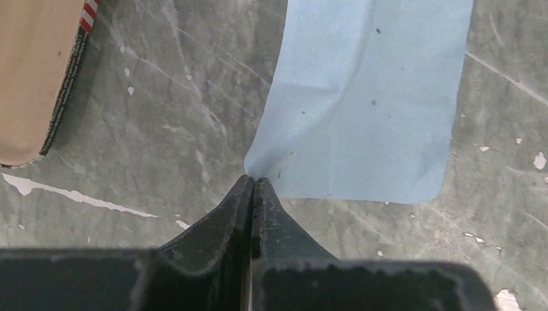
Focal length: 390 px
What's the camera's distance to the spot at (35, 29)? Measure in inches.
Approximately 8.8 in.
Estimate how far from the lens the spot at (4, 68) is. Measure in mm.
Approximately 225 mm.
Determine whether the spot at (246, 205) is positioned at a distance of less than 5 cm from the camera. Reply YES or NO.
NO.
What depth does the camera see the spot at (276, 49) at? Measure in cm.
Approximately 21.2 cm.
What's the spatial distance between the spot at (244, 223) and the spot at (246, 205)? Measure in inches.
Approximately 0.5 in.
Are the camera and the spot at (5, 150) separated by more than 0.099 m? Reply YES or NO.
YES.
